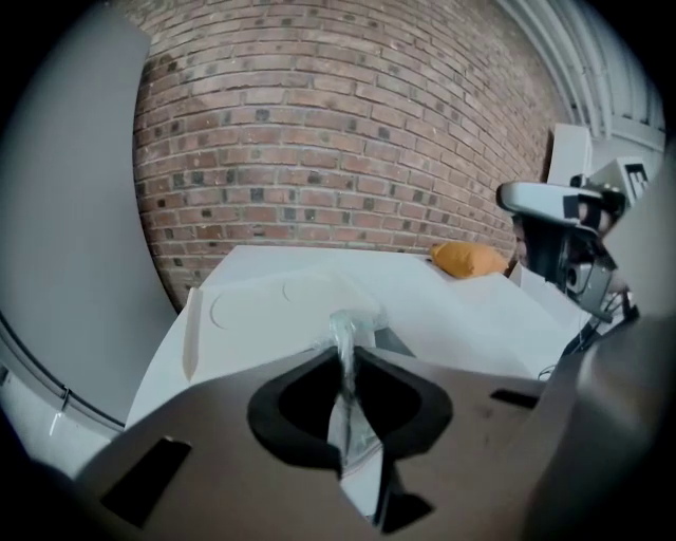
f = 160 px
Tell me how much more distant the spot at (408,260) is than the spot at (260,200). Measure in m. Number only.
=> 0.141
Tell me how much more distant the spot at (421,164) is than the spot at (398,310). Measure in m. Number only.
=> 0.130
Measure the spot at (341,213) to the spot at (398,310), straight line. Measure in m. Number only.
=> 0.353
